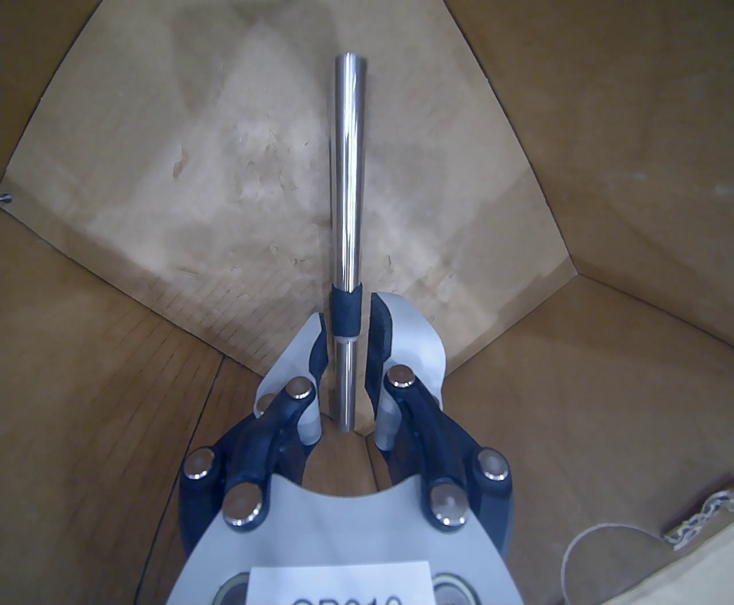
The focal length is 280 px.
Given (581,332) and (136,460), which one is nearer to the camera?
(136,460)

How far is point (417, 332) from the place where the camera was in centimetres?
10.5

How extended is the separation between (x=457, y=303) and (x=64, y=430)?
222 mm

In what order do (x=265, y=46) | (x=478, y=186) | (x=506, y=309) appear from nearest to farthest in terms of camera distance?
(x=265, y=46), (x=478, y=186), (x=506, y=309)

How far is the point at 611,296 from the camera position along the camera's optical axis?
0.609 feet

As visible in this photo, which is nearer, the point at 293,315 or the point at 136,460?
the point at 136,460

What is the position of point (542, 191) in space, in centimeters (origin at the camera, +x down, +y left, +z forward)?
(-7.8, -12.5, 17.4)

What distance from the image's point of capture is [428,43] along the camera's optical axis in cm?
12.5

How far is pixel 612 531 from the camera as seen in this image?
0.12 meters

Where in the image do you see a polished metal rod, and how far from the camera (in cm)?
[347, 171], 13.2 cm

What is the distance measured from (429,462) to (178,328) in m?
0.18

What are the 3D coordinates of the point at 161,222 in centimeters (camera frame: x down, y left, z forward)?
(-4.8, 10.4, 15.0)

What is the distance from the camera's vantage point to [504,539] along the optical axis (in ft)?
0.21

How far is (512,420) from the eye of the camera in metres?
0.19

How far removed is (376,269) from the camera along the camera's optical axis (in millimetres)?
183

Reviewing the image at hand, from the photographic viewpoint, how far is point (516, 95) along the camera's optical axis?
0.13 meters

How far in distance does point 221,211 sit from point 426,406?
0.14m

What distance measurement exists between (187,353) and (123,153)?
11.5cm
